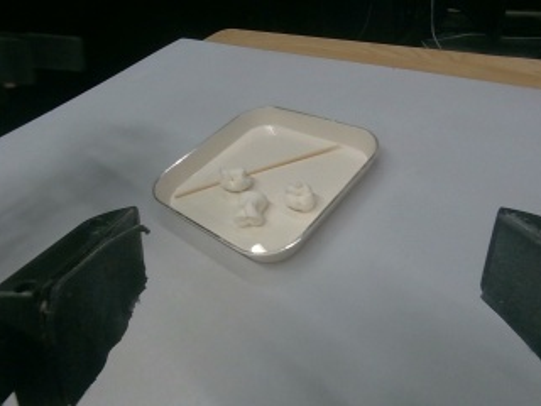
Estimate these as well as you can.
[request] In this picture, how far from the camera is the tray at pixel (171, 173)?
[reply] 323 mm
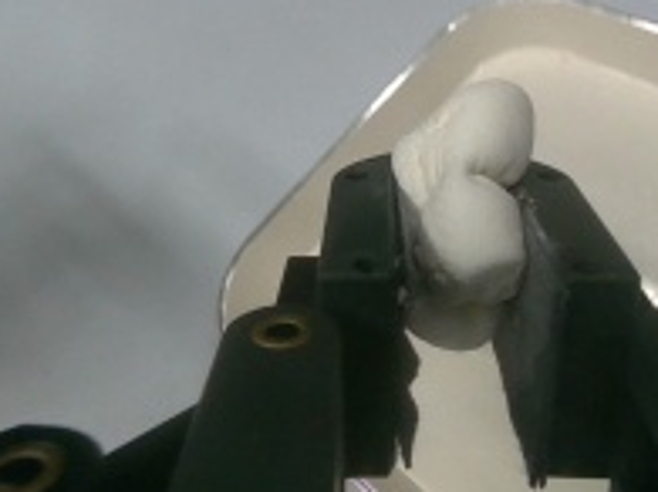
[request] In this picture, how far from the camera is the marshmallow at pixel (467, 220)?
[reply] 88 mm
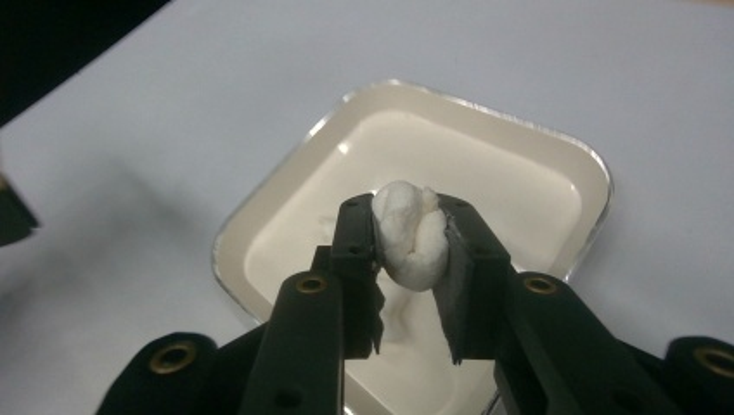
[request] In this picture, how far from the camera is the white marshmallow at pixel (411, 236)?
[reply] 94 mm
